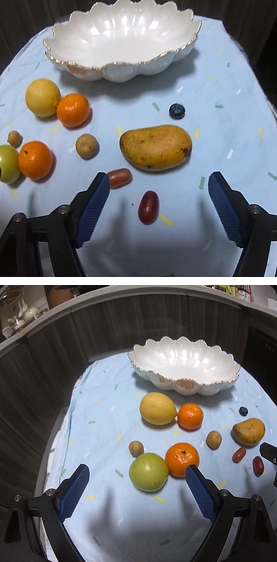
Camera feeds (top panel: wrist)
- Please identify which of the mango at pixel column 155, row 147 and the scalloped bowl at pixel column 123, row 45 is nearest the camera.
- the mango
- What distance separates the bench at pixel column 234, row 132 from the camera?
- 21.3 cm
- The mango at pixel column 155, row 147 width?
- 4.6 cm
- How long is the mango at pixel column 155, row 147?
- 7.2 cm
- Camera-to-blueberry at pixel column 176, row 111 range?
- 21.7 cm
